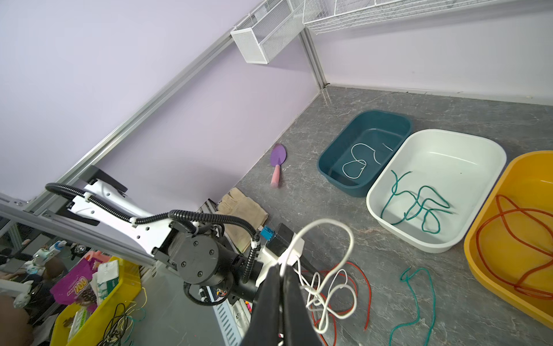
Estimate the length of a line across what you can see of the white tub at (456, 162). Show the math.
Actual span ≈ 25.0 cm
Opposite edges: (401, 238), (463, 133)
Apparent span = √((463 - 401)² + (238 - 133)²) = 122 px
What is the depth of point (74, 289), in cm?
63.5
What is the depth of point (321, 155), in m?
0.563
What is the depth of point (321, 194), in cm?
56.5
